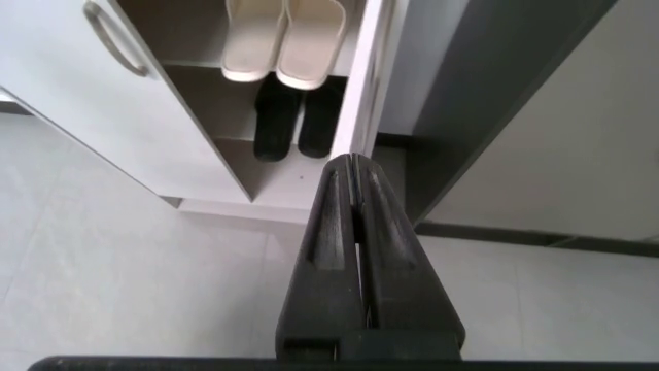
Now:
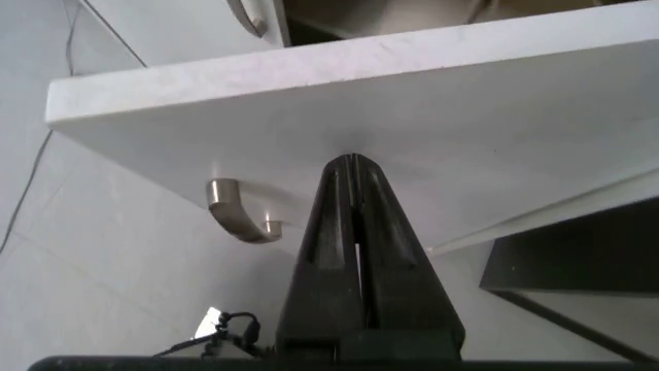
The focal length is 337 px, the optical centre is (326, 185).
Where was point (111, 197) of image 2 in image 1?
[65, 274]
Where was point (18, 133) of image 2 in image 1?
out of view
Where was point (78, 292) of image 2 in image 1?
out of view
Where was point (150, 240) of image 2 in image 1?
[114, 299]
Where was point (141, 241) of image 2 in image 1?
[105, 303]
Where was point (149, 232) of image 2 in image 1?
[111, 292]
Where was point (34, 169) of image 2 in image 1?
out of view
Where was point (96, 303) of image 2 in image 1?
out of view
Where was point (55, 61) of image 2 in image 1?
out of view
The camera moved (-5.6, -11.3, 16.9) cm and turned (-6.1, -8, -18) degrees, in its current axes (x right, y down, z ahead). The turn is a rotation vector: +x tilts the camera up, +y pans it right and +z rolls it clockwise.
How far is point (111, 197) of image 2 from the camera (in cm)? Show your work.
Match in image 1: (65, 274)
Lens distortion: small
Without the rotation = (65, 274) rotated by (6.1, 8, 18) degrees = (127, 162)
Shift in y = 162 − 197 = -35 px
Pixels from centre = 162 − 185 = -23 px
Depth = (focal length × move down − pixels from centre × move ahead) ÷ shift = (337 × (-11.3) − (-23) × 16.9) ÷ (-35) = (-3808.1 − (-388.7)) ÷ (-35) = -3419.4 ÷ (-35) = 97.7 cm
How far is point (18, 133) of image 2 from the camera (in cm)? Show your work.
Match in image 1: out of view, so can't triangulate
Depth by eye ≈ 106.9 cm
